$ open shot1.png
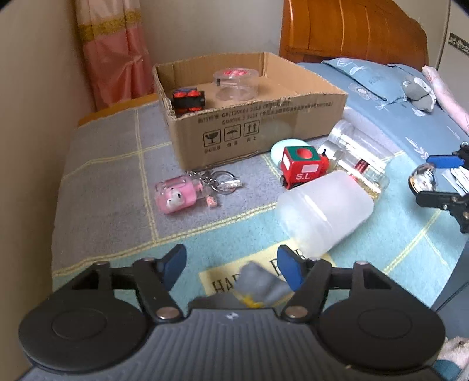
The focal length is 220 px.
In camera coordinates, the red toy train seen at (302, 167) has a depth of 21.2cm.
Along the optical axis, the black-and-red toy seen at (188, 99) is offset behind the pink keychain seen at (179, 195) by 8.9cm.
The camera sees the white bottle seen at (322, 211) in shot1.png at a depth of 17.5cm.
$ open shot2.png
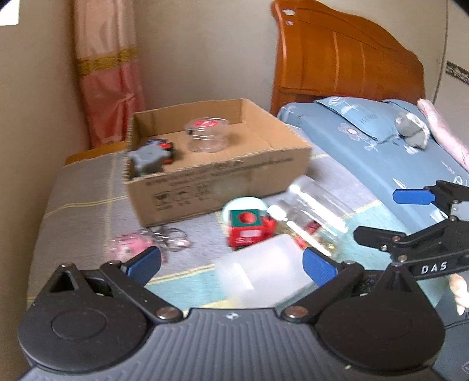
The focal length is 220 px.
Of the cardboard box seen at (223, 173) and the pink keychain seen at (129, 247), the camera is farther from the cardboard box.
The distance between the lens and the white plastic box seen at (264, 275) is 18.4cm.
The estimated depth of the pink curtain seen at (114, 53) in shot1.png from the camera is 53.0cm.
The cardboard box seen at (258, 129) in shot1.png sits 25.0cm from the camera.
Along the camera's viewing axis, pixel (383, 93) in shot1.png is 72.3cm out.
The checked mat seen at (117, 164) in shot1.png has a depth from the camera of 26.8cm.
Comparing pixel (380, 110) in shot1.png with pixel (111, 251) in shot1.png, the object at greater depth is pixel (380, 110) in shot1.png.
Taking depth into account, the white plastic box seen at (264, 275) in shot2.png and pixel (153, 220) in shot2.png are 15.6cm apart.
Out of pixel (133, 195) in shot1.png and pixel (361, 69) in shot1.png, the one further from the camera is pixel (361, 69) in shot1.png.
